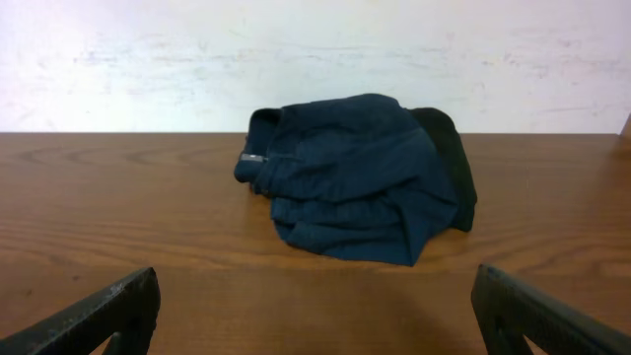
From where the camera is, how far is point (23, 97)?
618 mm

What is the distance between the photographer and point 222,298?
11.72 inches

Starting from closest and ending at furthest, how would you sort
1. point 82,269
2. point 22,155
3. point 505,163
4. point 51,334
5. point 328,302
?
point 51,334, point 328,302, point 82,269, point 505,163, point 22,155

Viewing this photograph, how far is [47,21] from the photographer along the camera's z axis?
548 mm

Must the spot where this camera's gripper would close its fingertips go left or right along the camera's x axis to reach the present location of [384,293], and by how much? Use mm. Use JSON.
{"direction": "right", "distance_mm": 67}

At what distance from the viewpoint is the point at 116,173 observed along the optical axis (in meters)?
0.503

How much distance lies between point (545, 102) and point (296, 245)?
0.539 metres

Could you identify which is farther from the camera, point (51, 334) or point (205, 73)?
point (205, 73)

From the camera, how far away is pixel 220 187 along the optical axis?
461 millimetres

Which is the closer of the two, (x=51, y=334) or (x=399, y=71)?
(x=51, y=334)

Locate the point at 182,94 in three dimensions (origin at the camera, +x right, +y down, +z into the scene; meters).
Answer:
(-0.244, -0.154, 0.600)

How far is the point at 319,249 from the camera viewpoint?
34.2cm

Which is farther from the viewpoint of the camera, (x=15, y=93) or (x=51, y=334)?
(x=15, y=93)

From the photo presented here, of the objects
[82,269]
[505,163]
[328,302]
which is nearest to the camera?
[328,302]

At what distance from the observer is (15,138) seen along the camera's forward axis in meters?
0.628

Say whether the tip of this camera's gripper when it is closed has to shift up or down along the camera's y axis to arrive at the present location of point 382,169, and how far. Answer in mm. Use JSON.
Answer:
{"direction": "up", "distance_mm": 43}

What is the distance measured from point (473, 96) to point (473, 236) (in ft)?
1.049

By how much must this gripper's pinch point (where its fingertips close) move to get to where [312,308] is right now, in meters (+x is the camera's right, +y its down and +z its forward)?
(0.000, 0.084, 0.193)

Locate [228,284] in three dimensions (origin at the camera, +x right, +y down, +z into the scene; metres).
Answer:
(-0.083, 0.106, 0.312)

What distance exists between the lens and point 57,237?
376mm

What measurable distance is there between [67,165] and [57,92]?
0.183m

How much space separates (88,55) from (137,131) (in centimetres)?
15.5

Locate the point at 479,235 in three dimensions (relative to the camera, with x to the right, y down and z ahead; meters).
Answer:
(0.192, 0.068, 0.366)

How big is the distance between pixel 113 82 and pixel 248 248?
0.462 meters

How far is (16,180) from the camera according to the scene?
487mm

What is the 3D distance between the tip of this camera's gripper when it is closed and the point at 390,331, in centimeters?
20.7

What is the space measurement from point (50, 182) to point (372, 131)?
0.491 metres
